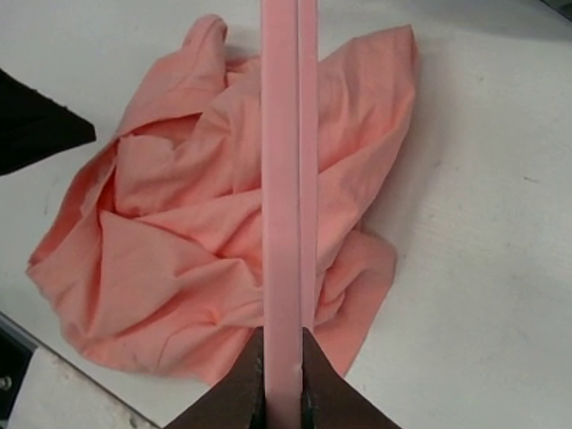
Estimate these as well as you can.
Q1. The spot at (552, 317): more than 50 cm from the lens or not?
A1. Nope.

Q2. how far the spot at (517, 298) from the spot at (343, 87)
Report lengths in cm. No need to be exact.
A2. 17 cm.

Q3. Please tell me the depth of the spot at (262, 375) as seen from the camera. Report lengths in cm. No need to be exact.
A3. 10 cm.

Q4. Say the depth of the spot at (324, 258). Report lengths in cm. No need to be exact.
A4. 35 cm.

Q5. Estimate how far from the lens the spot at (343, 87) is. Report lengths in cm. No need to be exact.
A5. 38 cm.

